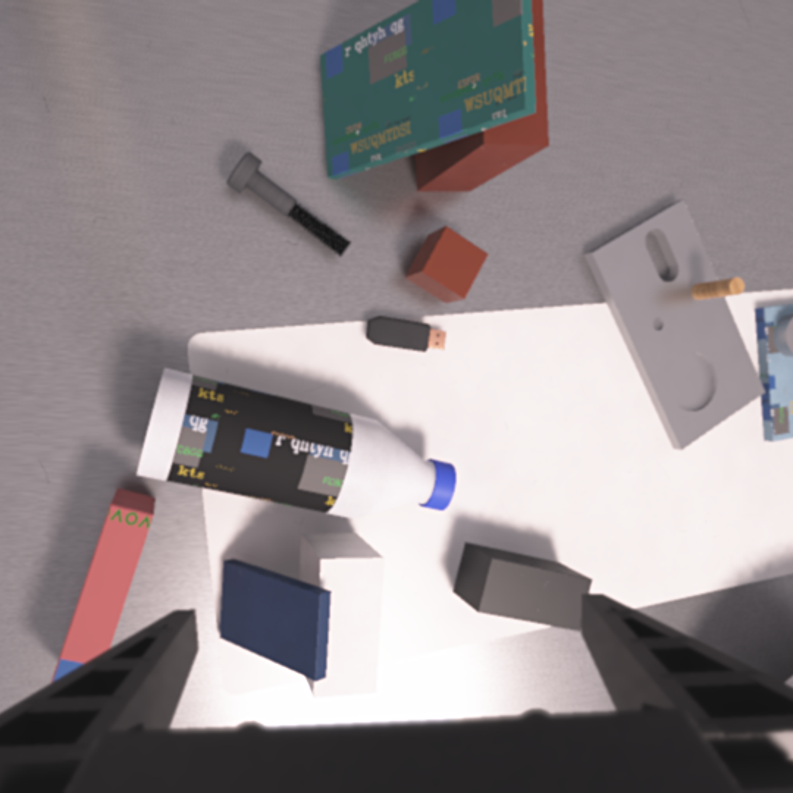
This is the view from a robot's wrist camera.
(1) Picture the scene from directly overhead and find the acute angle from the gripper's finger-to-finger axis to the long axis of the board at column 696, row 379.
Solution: about 63°
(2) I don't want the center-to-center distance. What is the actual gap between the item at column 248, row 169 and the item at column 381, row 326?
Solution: about 0.04m
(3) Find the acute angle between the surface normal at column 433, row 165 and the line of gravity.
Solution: about 90°
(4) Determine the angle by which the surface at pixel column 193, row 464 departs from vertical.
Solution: about 58°
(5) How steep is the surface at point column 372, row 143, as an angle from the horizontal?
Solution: about 63°
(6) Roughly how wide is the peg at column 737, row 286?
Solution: about 0.01m
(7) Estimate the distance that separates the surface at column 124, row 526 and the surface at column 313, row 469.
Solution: about 0.10m
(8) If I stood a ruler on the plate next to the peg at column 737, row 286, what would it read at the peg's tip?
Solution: about 0.04m
